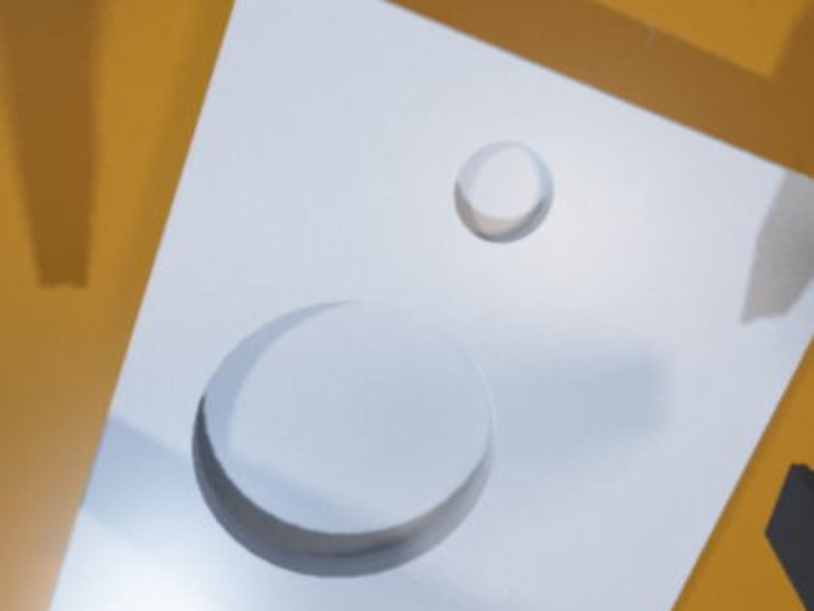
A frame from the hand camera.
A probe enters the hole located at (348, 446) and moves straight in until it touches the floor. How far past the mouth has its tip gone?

0.2 inches.

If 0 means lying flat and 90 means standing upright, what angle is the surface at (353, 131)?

0°.

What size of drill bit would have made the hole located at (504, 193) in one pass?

0.6 inches.

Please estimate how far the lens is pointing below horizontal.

71°.

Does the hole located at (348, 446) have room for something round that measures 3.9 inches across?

No.

